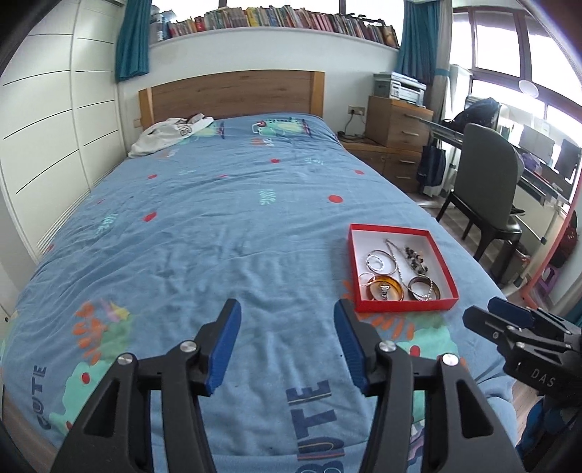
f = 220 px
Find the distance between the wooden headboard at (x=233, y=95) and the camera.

Around 145.5 cm.

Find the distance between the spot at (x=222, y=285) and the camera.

The camera is 38.4 cm from the spot at (x=222, y=285).

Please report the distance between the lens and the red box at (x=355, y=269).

Roughly 39.1 cm from the viewpoint.

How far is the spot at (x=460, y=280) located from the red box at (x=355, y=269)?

It's about 26.6 cm.

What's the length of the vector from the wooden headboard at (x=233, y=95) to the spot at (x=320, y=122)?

Roughly 73.9 cm in a straight line.

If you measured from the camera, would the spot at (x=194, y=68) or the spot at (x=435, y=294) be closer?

the spot at (x=435, y=294)

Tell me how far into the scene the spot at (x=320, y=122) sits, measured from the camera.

It's about 144.2 cm away.

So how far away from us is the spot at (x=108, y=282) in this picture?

Its depth is about 36.0 cm.

